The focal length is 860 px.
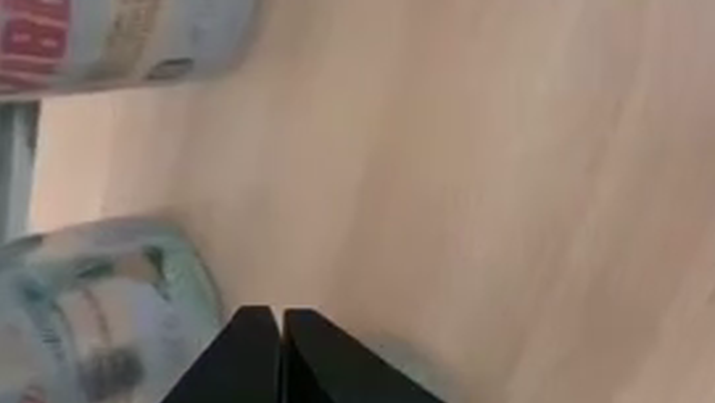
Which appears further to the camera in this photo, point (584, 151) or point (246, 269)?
point (246, 269)

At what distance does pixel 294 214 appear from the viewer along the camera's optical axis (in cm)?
18.9

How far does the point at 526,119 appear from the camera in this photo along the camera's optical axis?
156mm

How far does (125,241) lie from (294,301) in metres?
0.04

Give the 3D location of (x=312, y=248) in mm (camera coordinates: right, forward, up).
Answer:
(-10, 187, -10)

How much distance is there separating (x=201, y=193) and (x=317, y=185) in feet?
0.12

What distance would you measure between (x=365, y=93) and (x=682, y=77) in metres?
0.06

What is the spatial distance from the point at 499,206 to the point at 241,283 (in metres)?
0.07

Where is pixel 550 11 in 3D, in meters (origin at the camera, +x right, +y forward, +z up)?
(0.031, 0.151, 0.032)

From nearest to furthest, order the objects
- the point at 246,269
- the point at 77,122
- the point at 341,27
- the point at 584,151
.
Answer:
the point at 584,151
the point at 341,27
the point at 246,269
the point at 77,122

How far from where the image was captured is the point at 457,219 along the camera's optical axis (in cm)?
16.6

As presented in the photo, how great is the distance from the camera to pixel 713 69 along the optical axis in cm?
13.8

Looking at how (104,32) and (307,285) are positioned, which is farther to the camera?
(307,285)

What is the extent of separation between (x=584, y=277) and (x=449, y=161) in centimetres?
3.1

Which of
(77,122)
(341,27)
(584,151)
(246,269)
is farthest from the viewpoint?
(77,122)

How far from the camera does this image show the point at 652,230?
5.80 inches

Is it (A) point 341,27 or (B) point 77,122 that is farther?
(B) point 77,122

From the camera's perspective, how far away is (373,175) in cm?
17.6

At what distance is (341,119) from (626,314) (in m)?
0.07

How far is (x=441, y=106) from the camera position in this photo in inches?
6.48

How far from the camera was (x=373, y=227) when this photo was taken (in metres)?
0.18

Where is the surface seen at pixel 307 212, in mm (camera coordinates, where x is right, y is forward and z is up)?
(-11, 186, -2)

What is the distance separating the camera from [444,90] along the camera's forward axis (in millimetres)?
164
